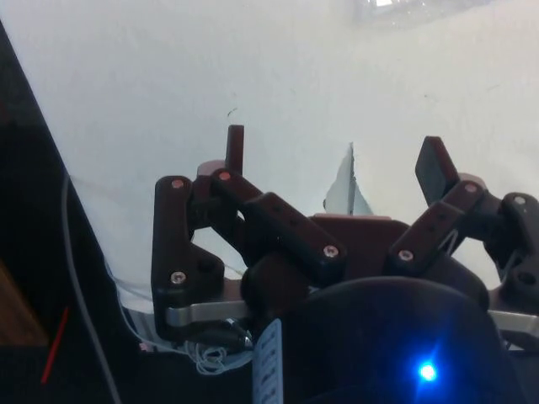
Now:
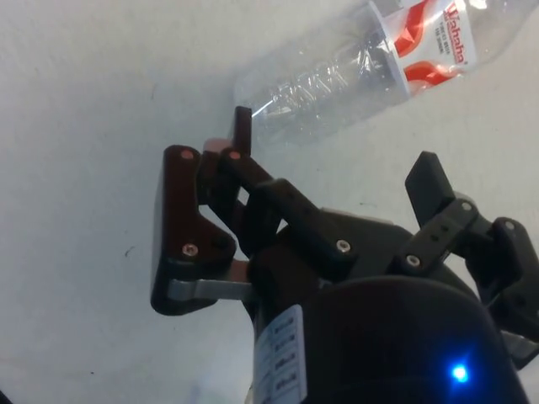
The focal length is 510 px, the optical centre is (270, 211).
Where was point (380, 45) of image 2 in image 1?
out of view
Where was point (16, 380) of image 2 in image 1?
[108, 217]
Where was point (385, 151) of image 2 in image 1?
[454, 51]
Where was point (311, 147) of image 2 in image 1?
[398, 39]
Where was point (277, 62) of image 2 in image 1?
out of view
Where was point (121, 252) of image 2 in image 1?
[225, 112]
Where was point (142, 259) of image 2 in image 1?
[240, 121]
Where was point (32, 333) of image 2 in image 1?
[134, 175]
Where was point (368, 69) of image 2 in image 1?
out of view
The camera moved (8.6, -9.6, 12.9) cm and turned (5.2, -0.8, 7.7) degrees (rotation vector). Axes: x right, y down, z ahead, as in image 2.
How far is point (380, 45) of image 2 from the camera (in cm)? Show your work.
In image 1: out of view, so can't triangulate
Depth by eye ~ 32.3 cm
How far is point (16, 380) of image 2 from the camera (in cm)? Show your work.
In image 1: (108, 217)
Lens distortion: small
Without the rotation = (108, 217) rotated by (-5.2, 0.8, -7.7) degrees = (120, 285)
Parallax in x = 120 - 16 = 104 px
Pixels from centre = 120 - 270 = -150 px
Depth = (focal length * move right - pixels from centre * move ahead) / parallax = (510 * 8.6 - (-150) * 12.9) / 104 = (4386 - (-1935)) / 104 = 6321 / 104 = 60.8 cm
